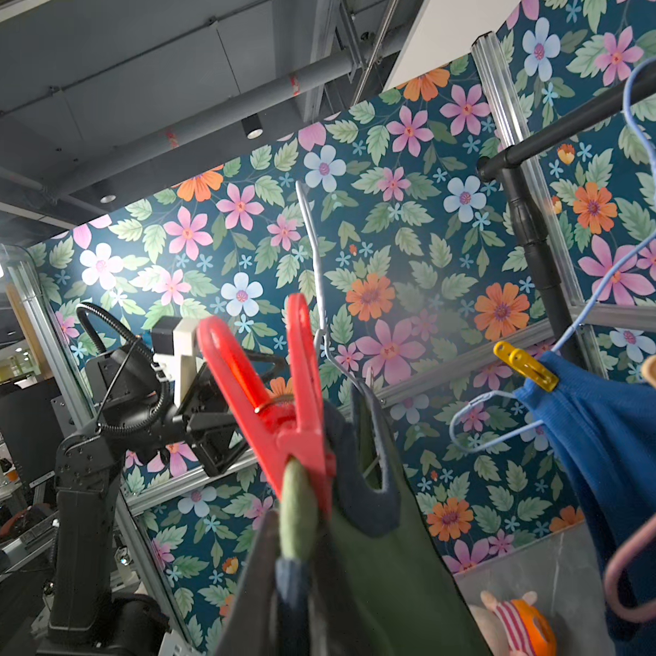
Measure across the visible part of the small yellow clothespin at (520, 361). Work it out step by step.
Physical span ≈ 5.6 cm
Opposite edges: (496, 343), (555, 387)
Apparent span = √((555 − 496)² + (387 − 343)²) = 74 px
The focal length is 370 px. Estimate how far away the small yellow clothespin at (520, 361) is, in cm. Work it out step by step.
Depth = focal length × physical span / apparent span = 370 × 5.6 / 74 = 28.0 cm
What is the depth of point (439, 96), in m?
0.73
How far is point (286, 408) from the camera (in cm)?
9.8
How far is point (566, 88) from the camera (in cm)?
59.8
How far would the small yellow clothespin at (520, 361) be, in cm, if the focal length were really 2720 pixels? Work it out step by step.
Depth = focal length × physical span / apparent span = 2720 × 5.6 / 74 = 205.8 cm
